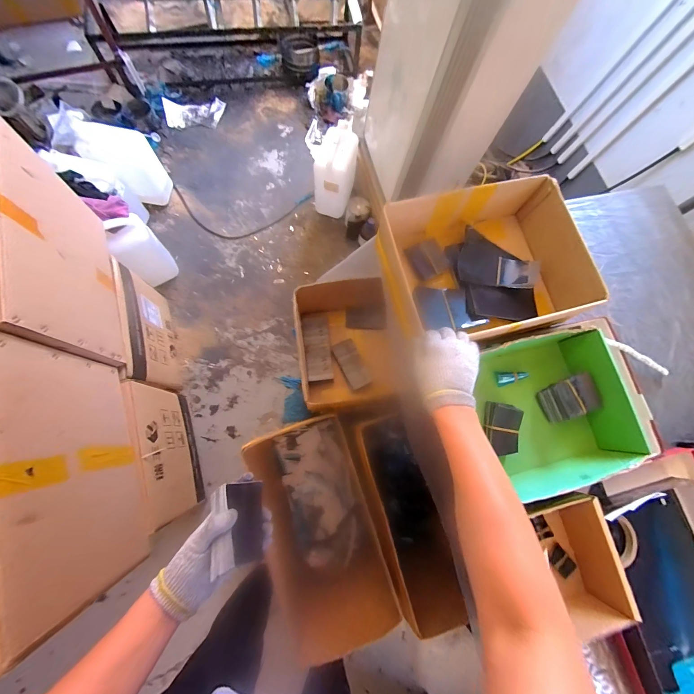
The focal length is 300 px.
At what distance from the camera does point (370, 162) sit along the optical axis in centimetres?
150.4

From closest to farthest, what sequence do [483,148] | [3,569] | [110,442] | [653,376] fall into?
[3,569] → [653,376] → [110,442] → [483,148]

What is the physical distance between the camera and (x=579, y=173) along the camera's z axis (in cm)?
128.6

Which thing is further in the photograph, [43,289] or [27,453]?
[43,289]

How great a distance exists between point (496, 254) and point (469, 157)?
0.69m

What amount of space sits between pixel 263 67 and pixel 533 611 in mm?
2608

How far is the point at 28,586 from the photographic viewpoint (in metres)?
0.50

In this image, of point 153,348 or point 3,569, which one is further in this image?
point 153,348

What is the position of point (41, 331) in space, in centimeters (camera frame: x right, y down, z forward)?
(-64.5, -3.4, 63.1)

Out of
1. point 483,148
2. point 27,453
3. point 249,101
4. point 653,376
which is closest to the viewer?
point 27,453

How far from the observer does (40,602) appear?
1.689 ft

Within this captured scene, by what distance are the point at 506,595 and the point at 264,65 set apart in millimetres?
2607

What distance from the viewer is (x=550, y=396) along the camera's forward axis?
1.859 ft

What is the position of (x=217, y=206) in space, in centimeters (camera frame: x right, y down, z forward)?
(-66.5, -72.3, 153.3)

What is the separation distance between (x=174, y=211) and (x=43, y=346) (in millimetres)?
1090

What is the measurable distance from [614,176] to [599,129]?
21.1cm

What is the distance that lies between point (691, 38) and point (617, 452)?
1.34 m

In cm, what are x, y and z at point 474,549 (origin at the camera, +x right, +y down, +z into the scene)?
(13.9, 21.9, 32.4)

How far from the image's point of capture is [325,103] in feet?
5.78

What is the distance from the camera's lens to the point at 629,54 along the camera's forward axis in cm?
106.7

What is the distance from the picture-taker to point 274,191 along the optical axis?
1570 millimetres

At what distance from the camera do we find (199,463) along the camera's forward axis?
3.964 feet

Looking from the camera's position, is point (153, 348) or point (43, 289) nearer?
point (43, 289)
